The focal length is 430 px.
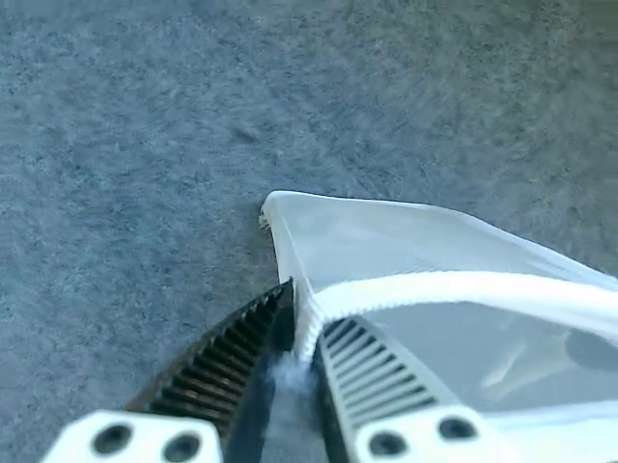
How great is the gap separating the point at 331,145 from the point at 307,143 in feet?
0.058

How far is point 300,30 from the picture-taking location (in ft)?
1.091

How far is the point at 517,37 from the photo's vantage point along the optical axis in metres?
0.340

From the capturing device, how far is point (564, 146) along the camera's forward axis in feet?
1.069

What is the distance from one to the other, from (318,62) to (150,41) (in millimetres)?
126

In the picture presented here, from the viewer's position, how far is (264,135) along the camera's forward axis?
31.8cm

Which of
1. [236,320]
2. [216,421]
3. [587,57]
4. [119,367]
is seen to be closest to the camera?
[216,421]

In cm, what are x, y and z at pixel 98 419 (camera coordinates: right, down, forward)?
(-3.7, 3.3, 7.7)

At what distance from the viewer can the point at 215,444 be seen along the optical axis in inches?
2.89

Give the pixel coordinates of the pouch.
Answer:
(425, 246)

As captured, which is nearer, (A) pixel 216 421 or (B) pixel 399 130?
(A) pixel 216 421

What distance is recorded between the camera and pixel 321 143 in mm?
319

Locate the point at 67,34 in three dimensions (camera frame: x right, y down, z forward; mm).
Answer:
(-179, -148, 324)

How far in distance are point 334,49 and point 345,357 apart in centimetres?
28.5

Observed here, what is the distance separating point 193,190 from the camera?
1.015ft

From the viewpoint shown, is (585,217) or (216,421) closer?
(216,421)

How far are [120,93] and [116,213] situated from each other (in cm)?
9.0

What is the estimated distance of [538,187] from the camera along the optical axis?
319 millimetres
